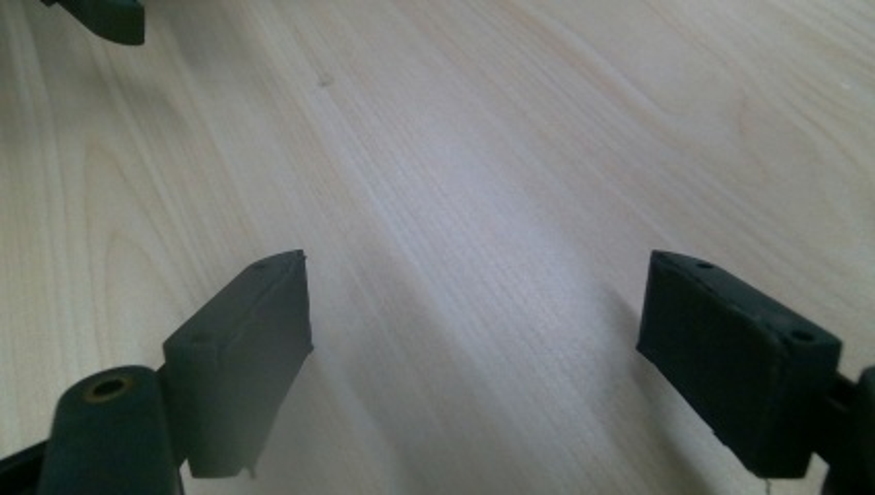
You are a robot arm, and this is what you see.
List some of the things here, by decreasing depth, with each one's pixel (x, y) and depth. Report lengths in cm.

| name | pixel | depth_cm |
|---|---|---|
| black plastic object | [766, 380] | 7.1 |
| black plastic object | [228, 372] | 6.6 |

